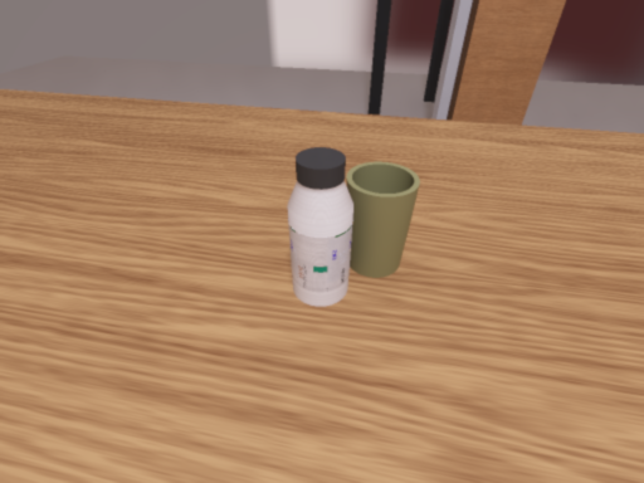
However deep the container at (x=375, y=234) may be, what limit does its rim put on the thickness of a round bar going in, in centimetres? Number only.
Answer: 4.4
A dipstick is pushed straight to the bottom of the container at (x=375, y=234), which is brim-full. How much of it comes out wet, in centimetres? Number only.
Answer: 7.1
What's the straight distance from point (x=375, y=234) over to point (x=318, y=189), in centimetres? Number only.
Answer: 6.8
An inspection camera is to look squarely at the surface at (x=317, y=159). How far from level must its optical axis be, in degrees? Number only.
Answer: 90
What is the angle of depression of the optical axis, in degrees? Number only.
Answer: 38
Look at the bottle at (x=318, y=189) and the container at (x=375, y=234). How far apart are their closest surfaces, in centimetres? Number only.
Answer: 0.7
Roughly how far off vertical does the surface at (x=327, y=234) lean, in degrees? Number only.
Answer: 0
